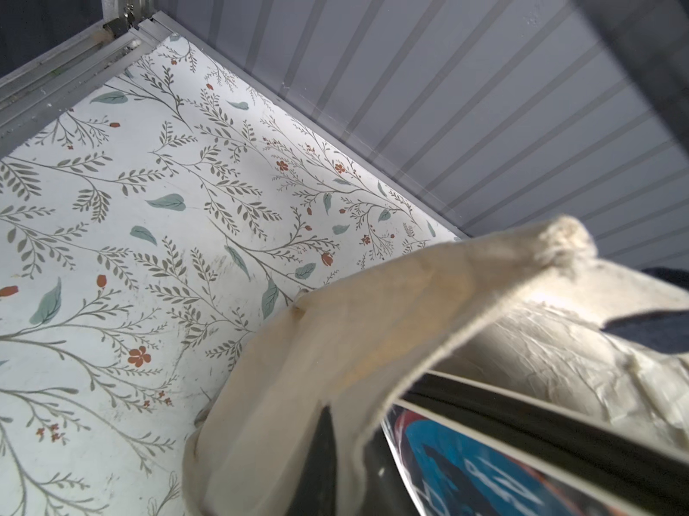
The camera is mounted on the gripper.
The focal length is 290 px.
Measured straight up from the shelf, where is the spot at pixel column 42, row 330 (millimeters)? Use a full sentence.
Measured up from the shelf, the spot at pixel column 42, row 330 is at 0 millimeters.
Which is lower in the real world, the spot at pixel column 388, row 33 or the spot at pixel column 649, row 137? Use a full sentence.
Of the spot at pixel column 388, row 33 and the spot at pixel column 649, row 137, the spot at pixel column 388, row 33 is lower.
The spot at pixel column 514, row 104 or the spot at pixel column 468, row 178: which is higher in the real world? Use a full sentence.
Of the spot at pixel column 514, row 104 and the spot at pixel column 468, row 178, the spot at pixel column 514, row 104 is higher.
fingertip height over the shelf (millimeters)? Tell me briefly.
The fingertips are 186 millimeters off the shelf.
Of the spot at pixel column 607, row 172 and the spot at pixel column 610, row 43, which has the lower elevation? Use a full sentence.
Of the spot at pixel column 607, row 172 and the spot at pixel column 610, row 43, the spot at pixel column 607, row 172 is lower.
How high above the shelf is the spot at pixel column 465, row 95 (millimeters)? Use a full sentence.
The spot at pixel column 465, row 95 is 150 millimeters above the shelf.
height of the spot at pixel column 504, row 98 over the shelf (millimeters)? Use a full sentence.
Relative to the shelf, the height of the spot at pixel column 504, row 98 is 177 millimeters.
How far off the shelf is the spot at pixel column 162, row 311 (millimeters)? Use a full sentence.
Relative to the shelf, the height of the spot at pixel column 162, row 311 is 0 millimeters.
